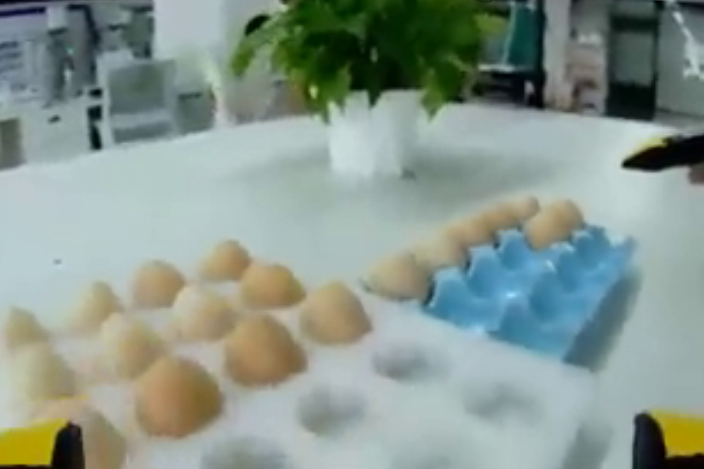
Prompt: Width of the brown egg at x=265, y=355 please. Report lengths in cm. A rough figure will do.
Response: 4cm

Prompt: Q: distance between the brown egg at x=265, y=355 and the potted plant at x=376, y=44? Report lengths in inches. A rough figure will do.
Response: 19in

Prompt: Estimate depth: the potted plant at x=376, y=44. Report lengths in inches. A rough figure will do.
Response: 24in

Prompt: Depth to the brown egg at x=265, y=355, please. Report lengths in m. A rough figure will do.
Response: 0.22m

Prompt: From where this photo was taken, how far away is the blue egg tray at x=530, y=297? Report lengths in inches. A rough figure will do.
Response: 12in

